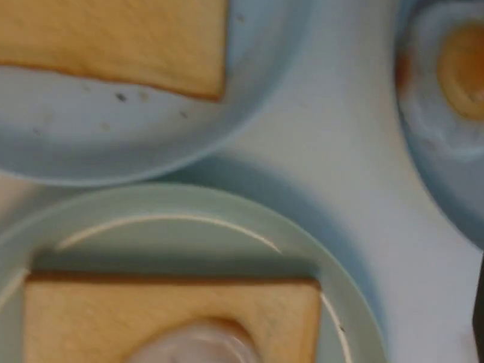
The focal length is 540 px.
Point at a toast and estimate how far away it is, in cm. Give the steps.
Position in the image: (95, 315)
Opposite edges: (24, 318), (318, 318)
Apparent size = 318 - 24 = 294 px
True size ≈ 10.9 cm
Depth = focal length × true size / apparent size = 540 × 10.9 / 294 = 20.0 cm
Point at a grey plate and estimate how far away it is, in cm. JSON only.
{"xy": [60, 129], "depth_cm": 20.6}
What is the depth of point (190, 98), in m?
0.214
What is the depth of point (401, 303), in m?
0.247
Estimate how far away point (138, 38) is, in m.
0.199
